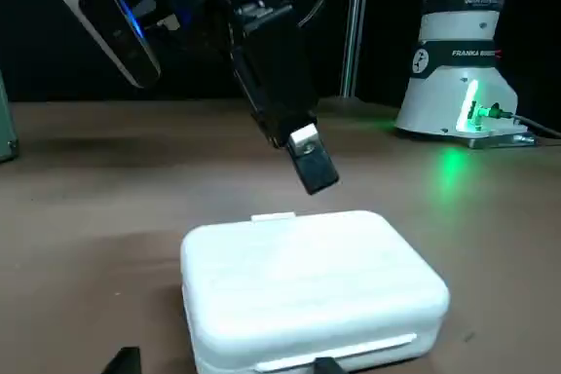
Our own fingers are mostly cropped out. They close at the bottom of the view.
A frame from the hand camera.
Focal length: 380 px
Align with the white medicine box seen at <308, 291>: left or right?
right
